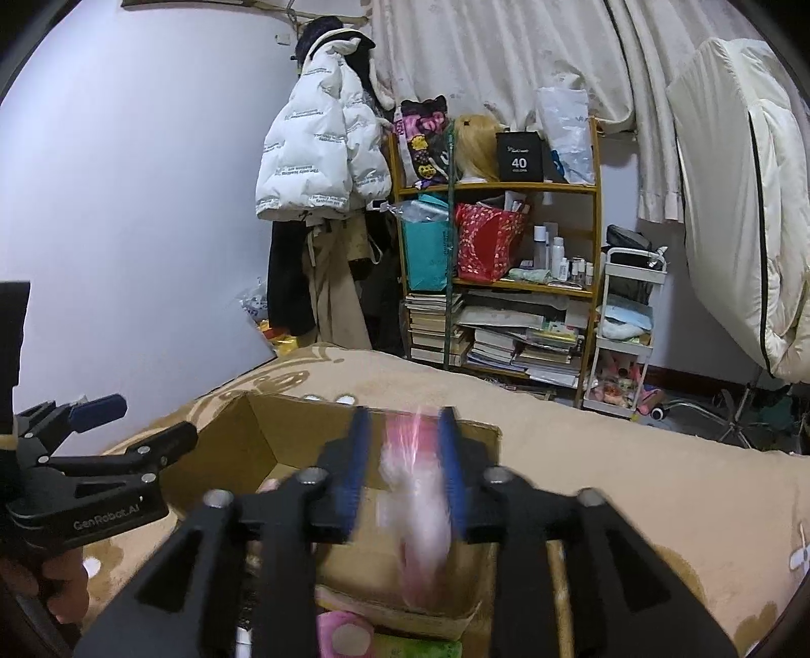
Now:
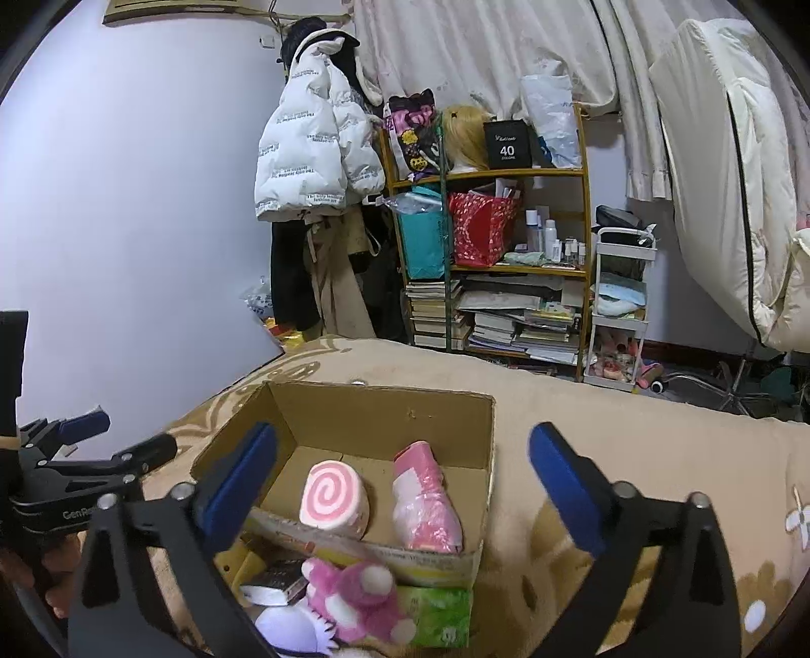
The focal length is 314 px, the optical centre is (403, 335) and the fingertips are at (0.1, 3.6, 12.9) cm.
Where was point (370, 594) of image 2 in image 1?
[345, 654]
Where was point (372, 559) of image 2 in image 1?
[352, 607]
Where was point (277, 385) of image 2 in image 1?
[256, 396]
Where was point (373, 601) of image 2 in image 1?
out of view
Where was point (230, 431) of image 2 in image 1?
[203, 442]
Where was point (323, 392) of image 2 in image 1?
[306, 408]
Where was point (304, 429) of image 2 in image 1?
[284, 446]
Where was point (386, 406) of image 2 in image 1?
[375, 428]
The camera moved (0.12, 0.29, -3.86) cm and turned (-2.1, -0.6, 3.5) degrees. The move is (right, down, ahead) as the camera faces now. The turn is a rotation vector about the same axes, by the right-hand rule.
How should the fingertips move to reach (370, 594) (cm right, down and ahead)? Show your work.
In image 1: (345, 654)
Lens distortion: too large to triangulate
Estimated depth ≈ 13.6 cm
Right of the camera ≈ -1.9 cm
Down from the camera ≈ 15.1 cm
Offset = (right, down, depth) - fingertips = (-1.9, 15.1, 13.6) - (0.1, 3.6, 12.9) = (-2.0, 11.5, 0.7) cm
Would the fingertips close on that exact spot? no
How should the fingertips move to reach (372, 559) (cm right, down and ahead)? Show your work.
In image 1: (352, 607)
Lens distortion: too large to triangulate
Estimated depth ≈ 17.6 cm
Right of the camera ≈ -2.1 cm
Down from the camera ≈ 15.5 cm
Offset = (right, down, depth) - fingertips = (-2.1, 15.5, 17.6) - (0.1, 3.6, 12.9) = (-2.2, 11.9, 4.7) cm
Would the fingertips close on that exact spot? no
